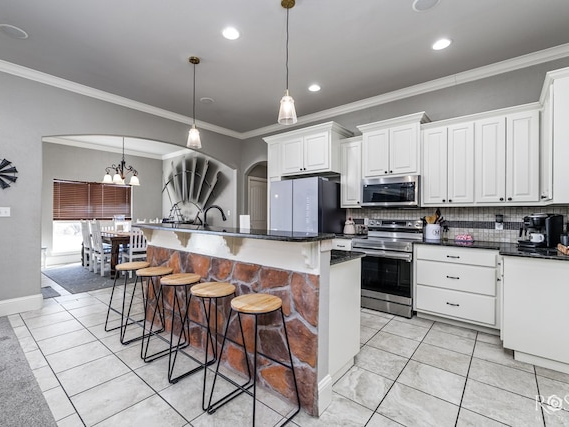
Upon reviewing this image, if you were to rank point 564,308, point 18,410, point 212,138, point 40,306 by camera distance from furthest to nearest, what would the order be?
point 212,138 → point 40,306 → point 564,308 → point 18,410

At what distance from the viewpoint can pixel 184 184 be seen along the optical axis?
722cm

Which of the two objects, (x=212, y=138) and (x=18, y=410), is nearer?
(x=18, y=410)

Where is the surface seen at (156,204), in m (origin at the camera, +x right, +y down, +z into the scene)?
(-3.76, -0.26, 8.22)

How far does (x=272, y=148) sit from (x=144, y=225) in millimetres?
2454

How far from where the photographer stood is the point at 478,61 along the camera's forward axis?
10.3 ft

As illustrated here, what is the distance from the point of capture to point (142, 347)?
2.35 m

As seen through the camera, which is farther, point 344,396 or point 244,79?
point 244,79

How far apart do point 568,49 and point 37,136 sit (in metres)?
5.95

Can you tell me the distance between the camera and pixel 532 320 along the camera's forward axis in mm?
2293

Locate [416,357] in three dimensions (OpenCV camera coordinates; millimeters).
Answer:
(1119, 1224, 2412)

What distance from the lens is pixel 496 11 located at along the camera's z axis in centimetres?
237

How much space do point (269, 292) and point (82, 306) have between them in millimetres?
3039

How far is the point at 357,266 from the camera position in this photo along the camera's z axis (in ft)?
7.43

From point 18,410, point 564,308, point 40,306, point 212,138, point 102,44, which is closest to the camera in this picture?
point 18,410

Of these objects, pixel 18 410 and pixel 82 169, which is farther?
pixel 82 169

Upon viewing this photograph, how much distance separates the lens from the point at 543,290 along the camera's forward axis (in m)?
2.24

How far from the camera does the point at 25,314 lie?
329 cm

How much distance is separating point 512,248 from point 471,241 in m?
0.55

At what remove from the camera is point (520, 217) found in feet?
10.4

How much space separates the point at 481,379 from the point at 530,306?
29.2 inches

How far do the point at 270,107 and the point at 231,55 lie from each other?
1495mm

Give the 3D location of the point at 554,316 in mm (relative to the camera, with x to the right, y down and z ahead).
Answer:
(2082, 796, 2206)
